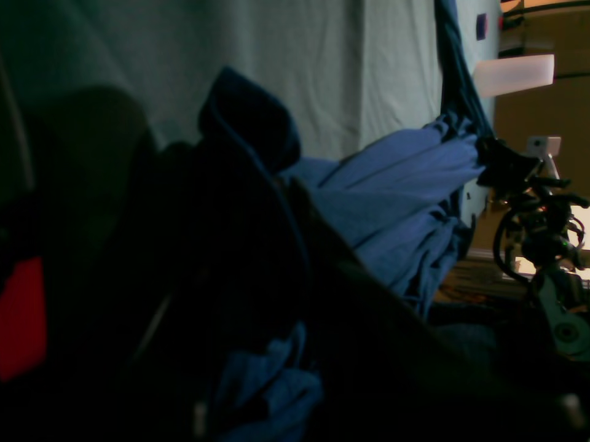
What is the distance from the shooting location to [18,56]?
0.252 feet

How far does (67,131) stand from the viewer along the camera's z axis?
0.088m

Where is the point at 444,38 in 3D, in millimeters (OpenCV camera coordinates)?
(180, -221, 422)

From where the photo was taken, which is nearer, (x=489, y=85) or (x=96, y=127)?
(x=96, y=127)

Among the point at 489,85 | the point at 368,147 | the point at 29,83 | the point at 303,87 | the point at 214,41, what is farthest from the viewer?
the point at 489,85

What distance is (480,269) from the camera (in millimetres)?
991

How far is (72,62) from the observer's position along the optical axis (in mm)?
87

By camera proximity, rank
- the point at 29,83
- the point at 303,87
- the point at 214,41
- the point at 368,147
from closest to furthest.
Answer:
the point at 29,83, the point at 214,41, the point at 303,87, the point at 368,147

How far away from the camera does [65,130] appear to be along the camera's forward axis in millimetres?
87

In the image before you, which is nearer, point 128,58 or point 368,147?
point 128,58

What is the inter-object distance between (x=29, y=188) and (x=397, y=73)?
0.989 ft

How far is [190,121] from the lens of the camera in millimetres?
119

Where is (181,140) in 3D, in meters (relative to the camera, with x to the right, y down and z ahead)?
(-0.040, -0.028, 0.114)

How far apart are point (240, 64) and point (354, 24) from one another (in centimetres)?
11.9

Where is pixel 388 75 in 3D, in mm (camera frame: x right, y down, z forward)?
(76, -120, 283)

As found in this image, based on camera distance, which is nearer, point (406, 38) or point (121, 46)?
point (121, 46)

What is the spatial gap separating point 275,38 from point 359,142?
103 mm

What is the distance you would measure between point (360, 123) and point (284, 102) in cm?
9.0

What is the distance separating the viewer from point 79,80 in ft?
0.292

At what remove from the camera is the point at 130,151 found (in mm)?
101

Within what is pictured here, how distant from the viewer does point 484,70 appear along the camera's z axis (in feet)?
2.394

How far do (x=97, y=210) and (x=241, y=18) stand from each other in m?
0.101
